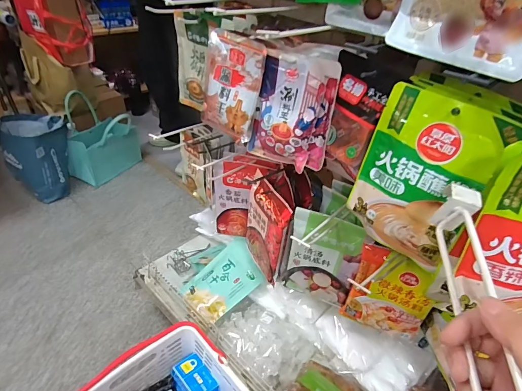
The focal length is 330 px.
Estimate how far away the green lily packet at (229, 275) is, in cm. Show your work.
Edges: (187, 301), (250, 254)
Real size ≈ 21.2 cm
Size in the image = √((250 − 187)² + (301 − 254)²) = 79 px
Distance = focal length × real size / size in the image = 330 × 21.2 / 79 = 88.6 cm
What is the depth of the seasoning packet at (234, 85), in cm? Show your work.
Edges: (240, 34), (223, 132)
Real size ≈ 16.9 cm
Size in the image = √((240 − 223)² + (132 − 34)²) = 99 px
Distance = focal length × real size / size in the image = 330 × 16.9 / 99 = 56.3 cm
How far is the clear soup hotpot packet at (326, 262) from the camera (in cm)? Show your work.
Edges: (335, 217), (306, 292)
Real size ≈ 16.8 cm
Size in the image = √((335 − 306)² + (292 − 217)²) = 80 px
Distance = focal length × real size / size in the image = 330 × 16.8 / 80 = 69.3 cm
